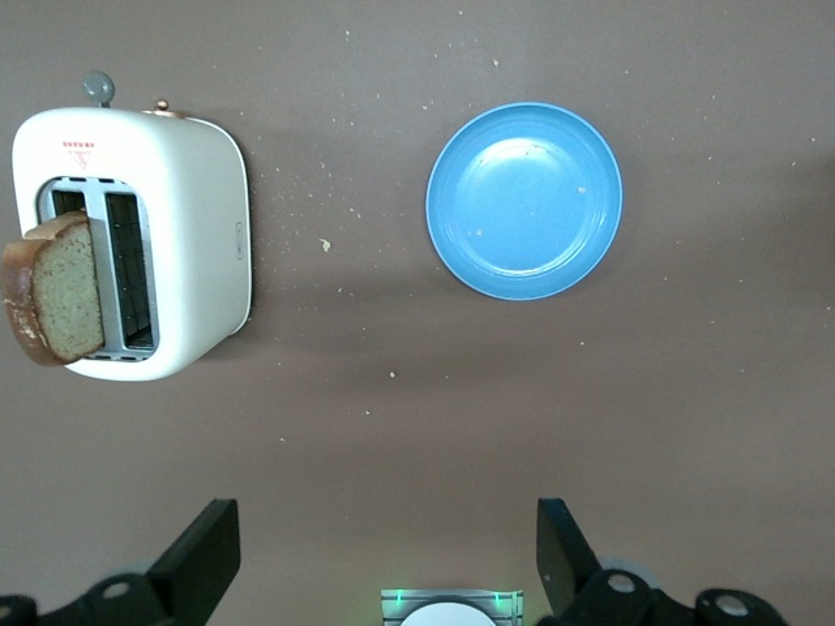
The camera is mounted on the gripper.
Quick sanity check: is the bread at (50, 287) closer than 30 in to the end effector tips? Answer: yes
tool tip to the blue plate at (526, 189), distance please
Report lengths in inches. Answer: about 16.8 in
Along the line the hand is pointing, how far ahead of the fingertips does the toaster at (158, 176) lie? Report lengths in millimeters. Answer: about 234 mm
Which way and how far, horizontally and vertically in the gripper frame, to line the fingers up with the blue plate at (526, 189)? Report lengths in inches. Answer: 4.7 in right; 6.4 in up
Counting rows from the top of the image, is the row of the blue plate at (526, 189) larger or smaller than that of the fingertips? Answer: smaller
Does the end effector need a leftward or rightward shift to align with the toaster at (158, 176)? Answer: left
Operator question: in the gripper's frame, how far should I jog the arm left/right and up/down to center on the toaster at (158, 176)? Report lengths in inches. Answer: 7.5 in left; 5.9 in up
